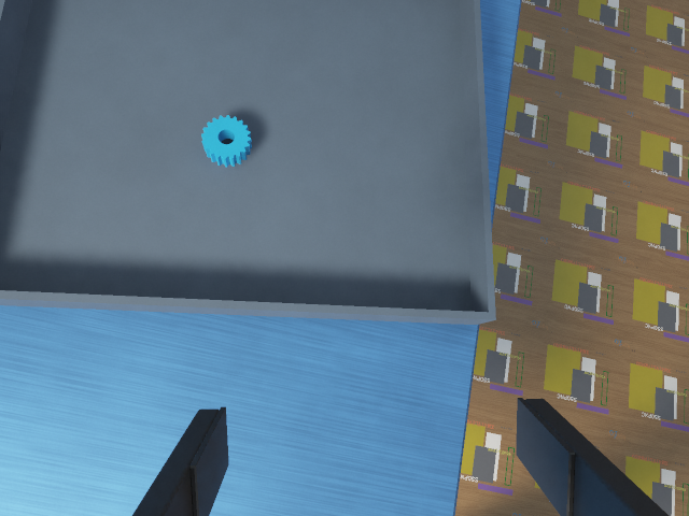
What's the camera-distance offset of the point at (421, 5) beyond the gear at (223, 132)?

53 mm farther.

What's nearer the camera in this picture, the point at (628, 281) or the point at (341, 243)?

That would be the point at (341, 243).

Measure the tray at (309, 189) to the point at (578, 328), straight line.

~1094 mm

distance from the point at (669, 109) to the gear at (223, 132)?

Close to 1528 mm.

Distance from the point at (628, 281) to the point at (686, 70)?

About 704 mm.

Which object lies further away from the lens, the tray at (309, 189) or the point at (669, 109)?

The point at (669, 109), I'd say.

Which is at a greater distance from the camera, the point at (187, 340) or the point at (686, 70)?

The point at (686, 70) is further.

